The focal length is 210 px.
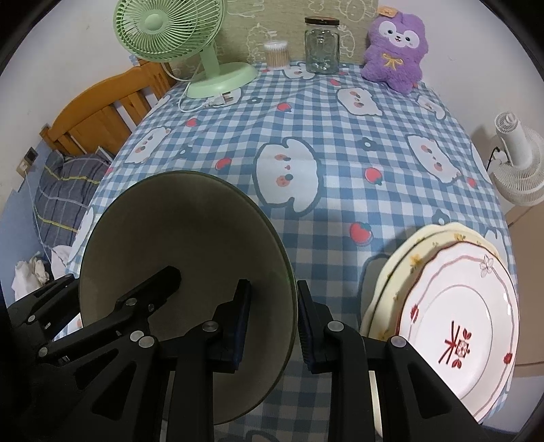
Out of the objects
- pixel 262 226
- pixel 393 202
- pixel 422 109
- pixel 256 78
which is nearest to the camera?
pixel 262 226

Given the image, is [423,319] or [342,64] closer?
[423,319]

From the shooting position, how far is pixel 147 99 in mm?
515

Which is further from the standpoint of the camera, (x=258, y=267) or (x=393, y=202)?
(x=393, y=202)

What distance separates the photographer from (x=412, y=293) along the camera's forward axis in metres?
0.115

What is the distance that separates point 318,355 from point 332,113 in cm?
32.9

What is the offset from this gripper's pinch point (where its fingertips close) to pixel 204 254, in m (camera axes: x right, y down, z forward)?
(-0.044, -0.023, 0.002)

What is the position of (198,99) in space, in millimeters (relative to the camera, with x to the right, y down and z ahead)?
(-153, -286, 359)

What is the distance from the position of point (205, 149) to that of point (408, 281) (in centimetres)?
29.1

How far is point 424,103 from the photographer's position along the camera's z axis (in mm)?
283

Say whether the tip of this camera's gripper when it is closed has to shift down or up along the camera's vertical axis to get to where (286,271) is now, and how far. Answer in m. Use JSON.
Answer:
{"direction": "up", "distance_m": 0.021}

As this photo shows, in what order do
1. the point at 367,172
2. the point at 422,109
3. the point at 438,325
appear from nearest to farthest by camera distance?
the point at 438,325, the point at 367,172, the point at 422,109

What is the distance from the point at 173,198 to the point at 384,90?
44.6 centimetres

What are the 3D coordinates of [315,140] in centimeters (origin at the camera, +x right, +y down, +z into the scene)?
(6.0, -12.5, 25.6)

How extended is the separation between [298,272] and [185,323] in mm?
107

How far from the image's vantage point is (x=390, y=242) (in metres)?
0.186

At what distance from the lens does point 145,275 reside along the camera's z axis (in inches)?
4.90

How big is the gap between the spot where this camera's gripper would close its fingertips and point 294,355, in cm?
7.5

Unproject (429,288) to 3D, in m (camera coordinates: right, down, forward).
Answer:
(0.118, 0.040, 0.118)

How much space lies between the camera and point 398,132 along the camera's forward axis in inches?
9.99

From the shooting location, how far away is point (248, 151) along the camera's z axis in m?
0.259

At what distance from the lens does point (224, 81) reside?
1.131 ft

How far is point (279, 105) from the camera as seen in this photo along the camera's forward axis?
0.297 m

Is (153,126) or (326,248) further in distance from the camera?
(153,126)

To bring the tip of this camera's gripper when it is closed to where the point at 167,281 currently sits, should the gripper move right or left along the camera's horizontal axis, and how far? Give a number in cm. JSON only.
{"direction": "left", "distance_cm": 6.8}

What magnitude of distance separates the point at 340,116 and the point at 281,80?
0.179 metres

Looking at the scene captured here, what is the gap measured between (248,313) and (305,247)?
113 mm
